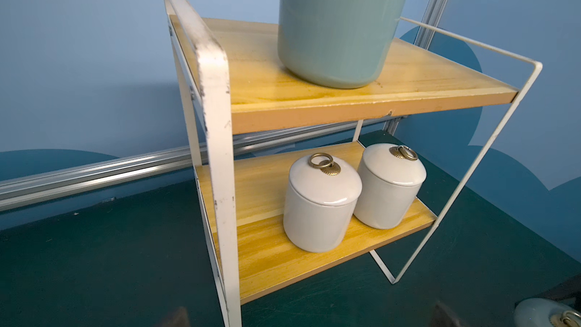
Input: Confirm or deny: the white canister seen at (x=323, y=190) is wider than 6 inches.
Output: no
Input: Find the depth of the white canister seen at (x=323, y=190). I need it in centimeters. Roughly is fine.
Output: 22 centimeters
